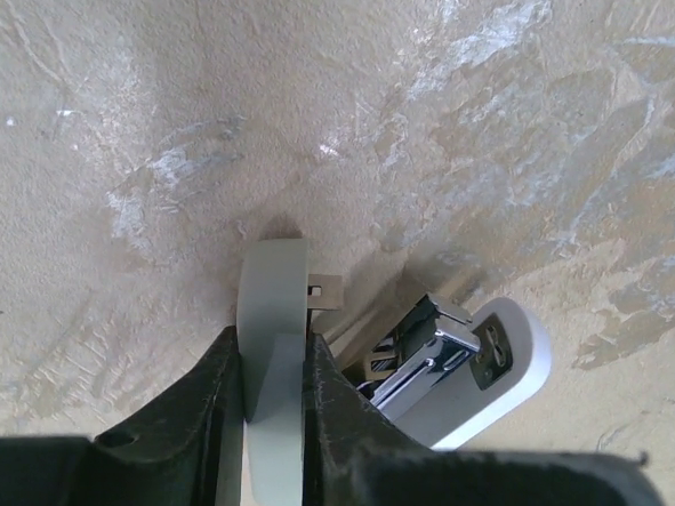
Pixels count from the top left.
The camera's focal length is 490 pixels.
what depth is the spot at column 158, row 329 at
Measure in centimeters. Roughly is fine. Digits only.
14
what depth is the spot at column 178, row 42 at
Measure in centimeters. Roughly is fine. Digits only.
10
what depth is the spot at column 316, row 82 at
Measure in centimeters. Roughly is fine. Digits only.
11
